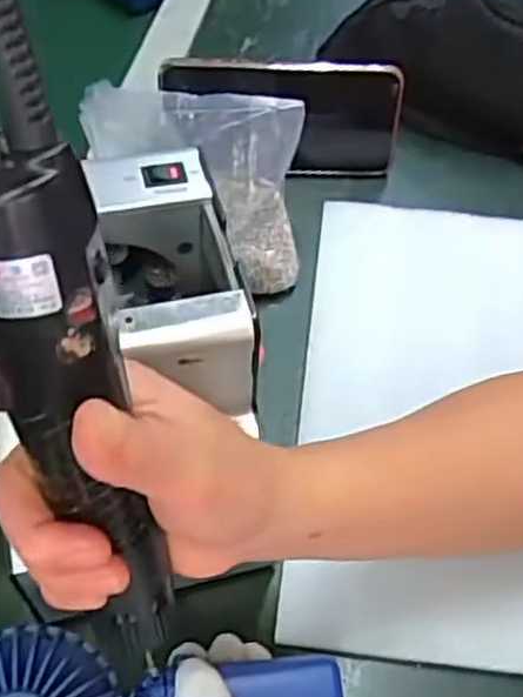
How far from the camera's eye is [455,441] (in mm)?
363

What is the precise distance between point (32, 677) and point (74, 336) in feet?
0.615

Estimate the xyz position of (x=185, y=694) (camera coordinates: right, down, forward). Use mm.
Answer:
(-31, 147, 335)

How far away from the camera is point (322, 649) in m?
0.410

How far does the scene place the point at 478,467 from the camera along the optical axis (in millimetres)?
359

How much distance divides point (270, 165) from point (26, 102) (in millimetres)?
323

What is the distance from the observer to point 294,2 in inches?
29.11

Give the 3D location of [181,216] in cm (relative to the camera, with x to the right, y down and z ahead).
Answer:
(-3.8, -6.4, 39.7)

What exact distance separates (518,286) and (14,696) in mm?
488

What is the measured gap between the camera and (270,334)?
1.758 feet

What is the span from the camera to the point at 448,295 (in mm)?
660

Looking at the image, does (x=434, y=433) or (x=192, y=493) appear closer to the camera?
(x=192, y=493)

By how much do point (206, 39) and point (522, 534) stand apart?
510 millimetres

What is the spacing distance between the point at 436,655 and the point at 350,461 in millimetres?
146

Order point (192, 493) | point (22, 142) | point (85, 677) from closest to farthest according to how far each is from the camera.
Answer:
point (22, 142)
point (192, 493)
point (85, 677)

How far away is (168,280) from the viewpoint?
441mm

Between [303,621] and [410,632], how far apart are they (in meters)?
0.057

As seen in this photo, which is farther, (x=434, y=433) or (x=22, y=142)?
(x=434, y=433)

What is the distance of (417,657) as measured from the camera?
0.406 m

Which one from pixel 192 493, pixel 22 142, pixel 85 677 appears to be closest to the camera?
pixel 22 142

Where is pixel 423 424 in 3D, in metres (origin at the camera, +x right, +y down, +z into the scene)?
(0.078, 0.037, 0.375)

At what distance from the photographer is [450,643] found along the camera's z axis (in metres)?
0.407
